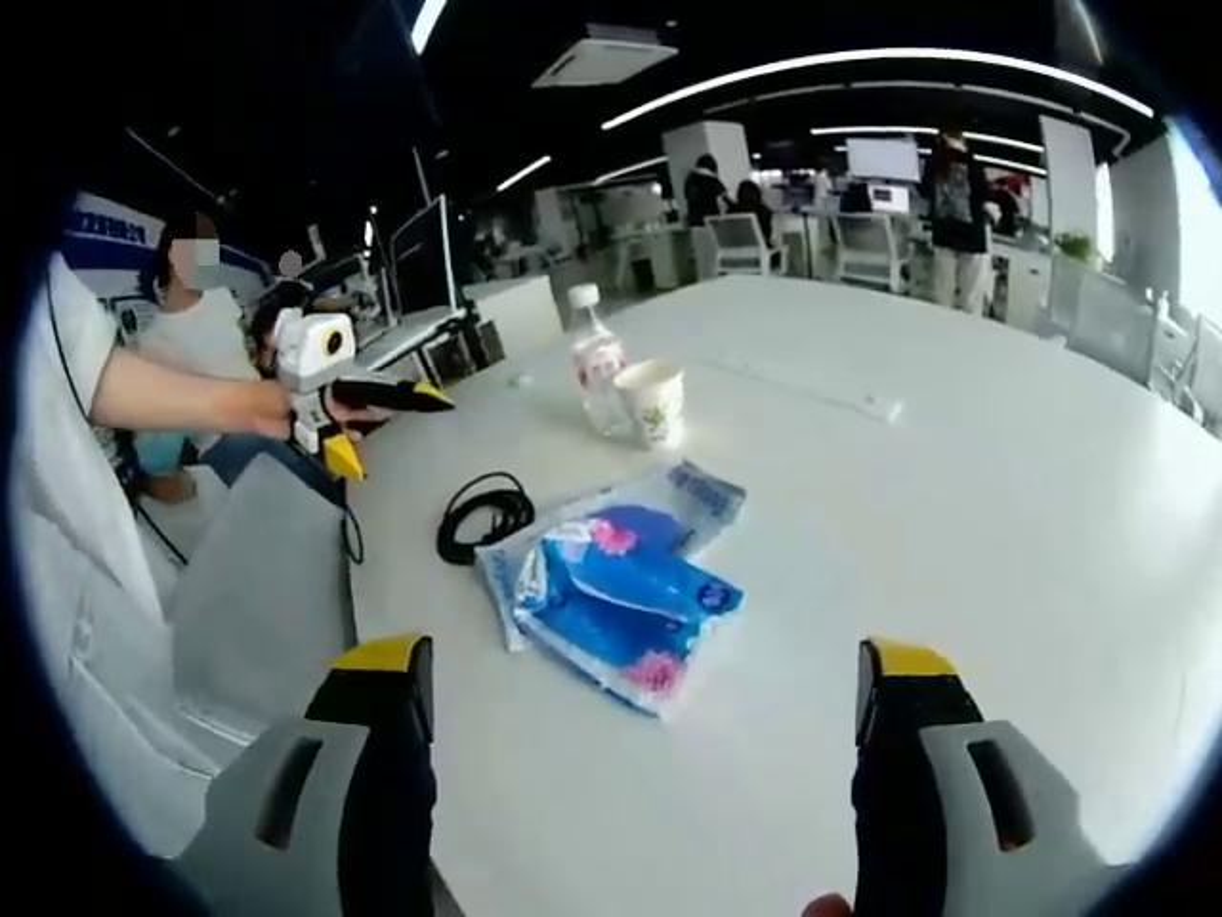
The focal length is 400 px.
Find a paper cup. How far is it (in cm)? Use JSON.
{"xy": [652, 386], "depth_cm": 38.5}
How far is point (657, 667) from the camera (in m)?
0.225
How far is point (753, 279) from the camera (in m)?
1.052
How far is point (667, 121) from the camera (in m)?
3.761
